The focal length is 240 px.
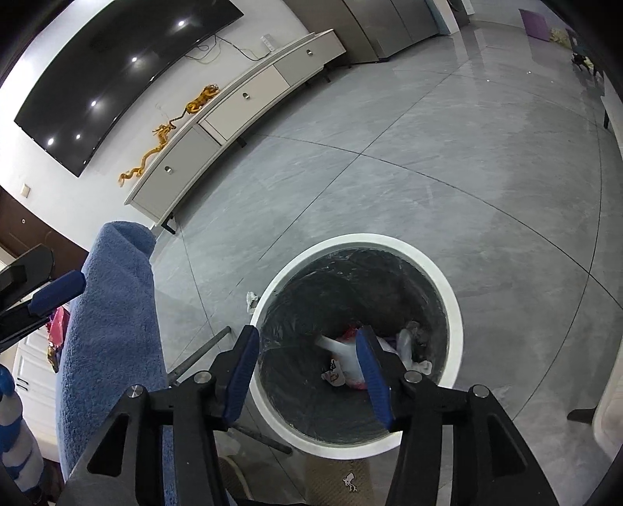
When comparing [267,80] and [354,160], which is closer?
[354,160]

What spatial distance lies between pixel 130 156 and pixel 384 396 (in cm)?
181.6

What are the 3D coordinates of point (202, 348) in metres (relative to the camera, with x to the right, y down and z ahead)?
(-0.259, 0.192, 0.527)

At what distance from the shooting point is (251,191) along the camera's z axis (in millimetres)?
1046

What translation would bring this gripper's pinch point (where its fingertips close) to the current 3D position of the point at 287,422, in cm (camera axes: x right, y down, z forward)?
(-2.3, 13.2, 9.7)

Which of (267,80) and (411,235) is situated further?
(267,80)

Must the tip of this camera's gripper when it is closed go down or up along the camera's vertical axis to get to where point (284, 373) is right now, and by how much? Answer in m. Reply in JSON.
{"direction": "down", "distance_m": 0.105}

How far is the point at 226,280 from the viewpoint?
84.2cm

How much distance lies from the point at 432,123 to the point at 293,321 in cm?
82.6

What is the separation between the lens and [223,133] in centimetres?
121.6

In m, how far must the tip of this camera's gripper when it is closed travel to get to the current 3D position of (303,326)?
0.233

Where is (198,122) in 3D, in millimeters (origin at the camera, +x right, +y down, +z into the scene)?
(-634, -864, 1089)

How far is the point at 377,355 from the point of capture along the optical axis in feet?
0.311

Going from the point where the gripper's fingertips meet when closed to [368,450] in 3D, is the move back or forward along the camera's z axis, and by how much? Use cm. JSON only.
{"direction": "forward", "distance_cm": 3.5}

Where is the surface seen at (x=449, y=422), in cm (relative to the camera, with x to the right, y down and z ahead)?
(5.2, 5.6, 6.3)

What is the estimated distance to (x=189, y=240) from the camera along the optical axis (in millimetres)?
1190

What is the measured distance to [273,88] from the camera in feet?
3.910

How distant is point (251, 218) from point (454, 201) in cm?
73.8

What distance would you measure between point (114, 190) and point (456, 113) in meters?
1.981

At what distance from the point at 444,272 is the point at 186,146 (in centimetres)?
141.2

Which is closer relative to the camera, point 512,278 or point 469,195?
point 512,278

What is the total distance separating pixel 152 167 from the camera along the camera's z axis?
1.078m

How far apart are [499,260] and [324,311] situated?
393 millimetres

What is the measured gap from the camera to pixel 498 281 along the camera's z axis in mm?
377

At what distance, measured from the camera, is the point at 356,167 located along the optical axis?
0.745 metres

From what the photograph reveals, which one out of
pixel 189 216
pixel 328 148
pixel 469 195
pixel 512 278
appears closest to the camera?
pixel 512 278

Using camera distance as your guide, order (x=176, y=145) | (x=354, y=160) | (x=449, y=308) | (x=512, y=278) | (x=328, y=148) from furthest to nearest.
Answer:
(x=176, y=145), (x=328, y=148), (x=354, y=160), (x=512, y=278), (x=449, y=308)
